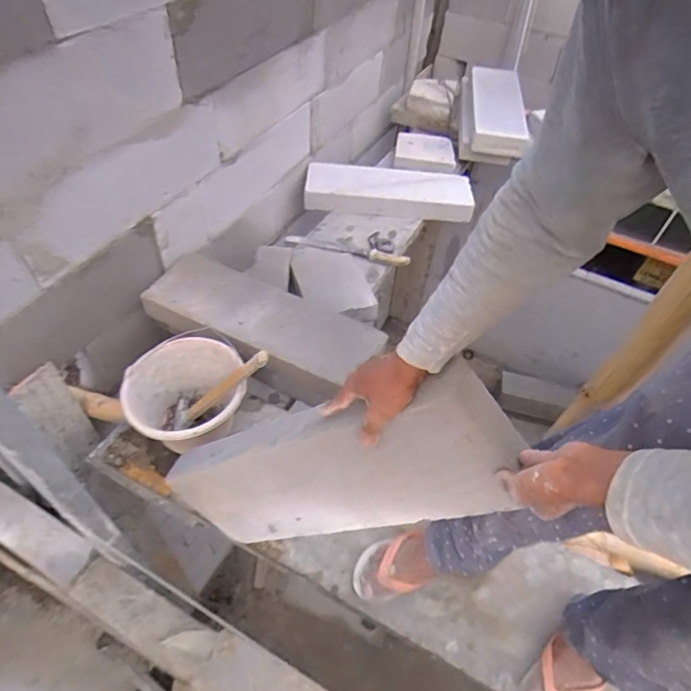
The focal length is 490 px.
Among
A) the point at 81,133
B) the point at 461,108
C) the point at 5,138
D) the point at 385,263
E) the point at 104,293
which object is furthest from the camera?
the point at 461,108

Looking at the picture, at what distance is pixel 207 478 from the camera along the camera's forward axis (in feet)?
2.717

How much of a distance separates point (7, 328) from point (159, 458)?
1.342 feet

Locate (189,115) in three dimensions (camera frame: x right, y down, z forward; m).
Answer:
(-0.389, -0.574, 1.225)

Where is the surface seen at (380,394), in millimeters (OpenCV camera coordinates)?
(40, 55, 557)

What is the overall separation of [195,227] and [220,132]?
273mm

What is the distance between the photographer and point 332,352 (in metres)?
1.201

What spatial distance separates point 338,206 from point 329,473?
1327 millimetres

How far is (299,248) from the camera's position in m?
1.684

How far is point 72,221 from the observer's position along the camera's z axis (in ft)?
3.413

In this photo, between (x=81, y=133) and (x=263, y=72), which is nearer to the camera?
(x=81, y=133)

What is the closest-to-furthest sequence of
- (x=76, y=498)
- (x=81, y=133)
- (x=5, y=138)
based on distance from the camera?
(x=76, y=498) → (x=5, y=138) → (x=81, y=133)

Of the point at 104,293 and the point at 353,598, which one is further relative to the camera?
the point at 104,293

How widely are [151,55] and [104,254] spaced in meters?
0.457

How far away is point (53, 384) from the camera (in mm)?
1157

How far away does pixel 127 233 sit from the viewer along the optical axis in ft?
3.969

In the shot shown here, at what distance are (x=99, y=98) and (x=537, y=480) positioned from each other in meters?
1.083

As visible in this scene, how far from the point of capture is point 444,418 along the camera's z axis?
54.5 cm

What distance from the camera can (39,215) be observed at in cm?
95.2

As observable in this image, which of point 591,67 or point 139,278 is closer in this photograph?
point 591,67

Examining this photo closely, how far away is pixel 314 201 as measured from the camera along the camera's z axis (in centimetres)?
182.4

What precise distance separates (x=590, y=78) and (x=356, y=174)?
5.475ft

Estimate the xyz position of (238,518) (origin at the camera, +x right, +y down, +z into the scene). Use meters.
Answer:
(-0.193, 0.312, 0.883)
